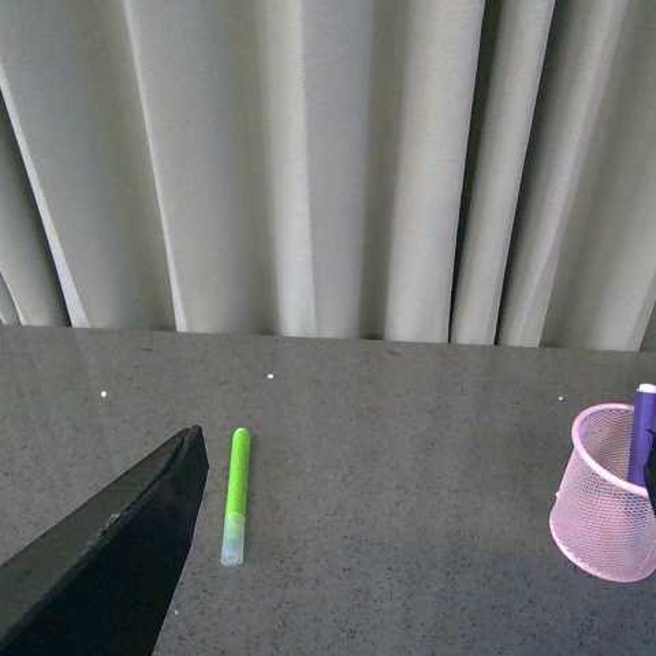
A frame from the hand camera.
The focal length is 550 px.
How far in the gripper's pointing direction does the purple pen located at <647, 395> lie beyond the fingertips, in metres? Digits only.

0.240

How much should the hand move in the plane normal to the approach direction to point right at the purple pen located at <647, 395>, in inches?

right 7.5, down 6.4

